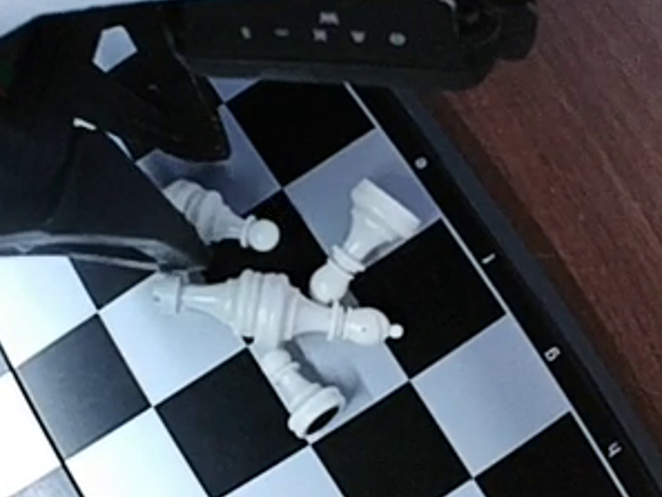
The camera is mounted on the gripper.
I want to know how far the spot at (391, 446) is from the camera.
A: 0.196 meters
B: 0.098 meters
A: 0.196 meters

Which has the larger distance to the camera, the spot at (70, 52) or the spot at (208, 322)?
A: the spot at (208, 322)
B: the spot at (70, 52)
A: the spot at (208, 322)

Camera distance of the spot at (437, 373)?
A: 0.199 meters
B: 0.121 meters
A: 0.199 meters

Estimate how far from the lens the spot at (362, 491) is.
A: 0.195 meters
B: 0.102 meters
A: 0.195 meters

